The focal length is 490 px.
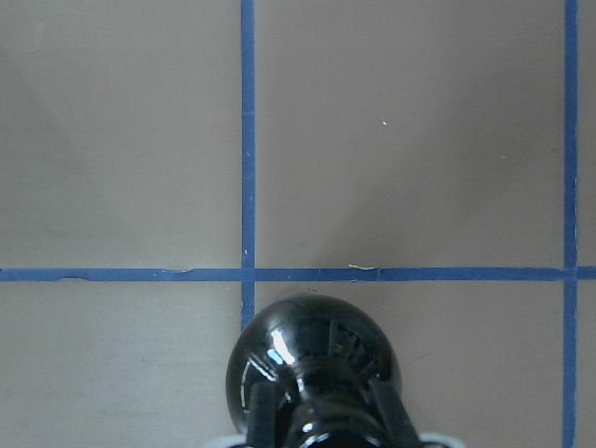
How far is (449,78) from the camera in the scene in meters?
0.374

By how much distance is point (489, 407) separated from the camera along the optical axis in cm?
37.1

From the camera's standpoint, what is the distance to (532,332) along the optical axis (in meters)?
0.371

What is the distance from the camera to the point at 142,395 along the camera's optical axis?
0.370 meters

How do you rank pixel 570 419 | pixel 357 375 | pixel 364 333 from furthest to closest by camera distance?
1. pixel 570 419
2. pixel 364 333
3. pixel 357 375

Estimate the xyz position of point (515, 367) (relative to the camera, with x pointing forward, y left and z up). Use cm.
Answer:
(37.1, -16.4, -10.8)

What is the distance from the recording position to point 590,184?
0.373 meters

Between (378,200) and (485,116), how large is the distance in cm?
10.2

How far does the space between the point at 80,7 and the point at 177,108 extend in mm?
108

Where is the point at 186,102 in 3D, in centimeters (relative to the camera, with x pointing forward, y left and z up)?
(37.3, 8.5, 9.2)

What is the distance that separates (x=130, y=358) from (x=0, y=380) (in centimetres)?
10.4

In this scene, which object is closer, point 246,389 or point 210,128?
point 246,389

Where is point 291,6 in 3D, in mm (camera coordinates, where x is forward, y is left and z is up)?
(374, 5, 164)

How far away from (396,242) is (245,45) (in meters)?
0.188

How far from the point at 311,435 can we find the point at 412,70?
12.46 inches

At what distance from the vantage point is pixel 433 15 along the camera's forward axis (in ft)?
1.228

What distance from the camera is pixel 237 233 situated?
1.220 feet

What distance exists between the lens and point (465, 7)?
374 millimetres

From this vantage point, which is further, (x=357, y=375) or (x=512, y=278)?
(x=512, y=278)

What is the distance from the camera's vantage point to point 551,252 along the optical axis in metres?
0.372

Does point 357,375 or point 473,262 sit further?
point 473,262

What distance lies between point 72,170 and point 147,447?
0.721 ft

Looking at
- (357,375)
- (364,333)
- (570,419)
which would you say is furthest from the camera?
(570,419)
